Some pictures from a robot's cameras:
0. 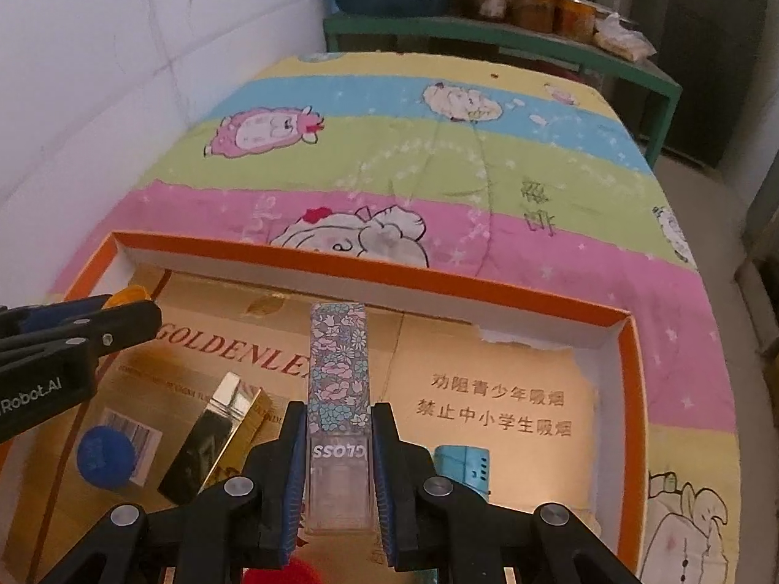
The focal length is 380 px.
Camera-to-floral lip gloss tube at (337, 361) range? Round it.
12 cm
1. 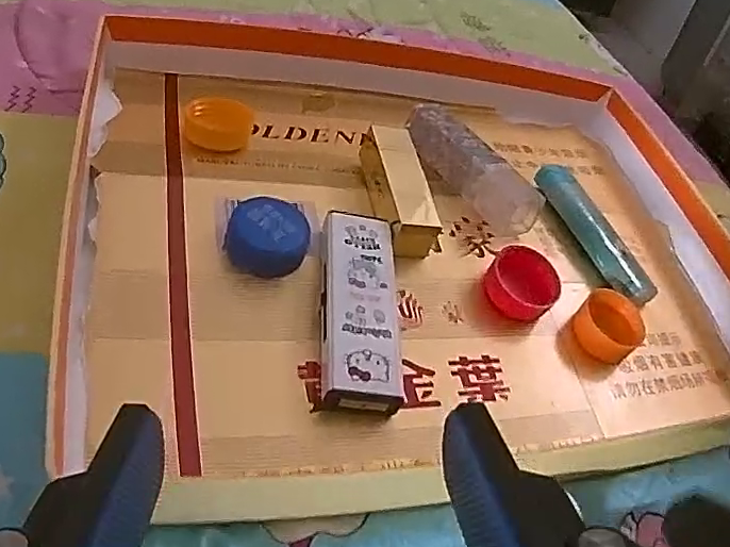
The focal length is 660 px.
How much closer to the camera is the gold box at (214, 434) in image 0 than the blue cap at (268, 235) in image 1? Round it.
9 cm
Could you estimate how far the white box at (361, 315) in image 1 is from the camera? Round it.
22 cm
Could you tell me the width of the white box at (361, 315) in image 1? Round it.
3 cm
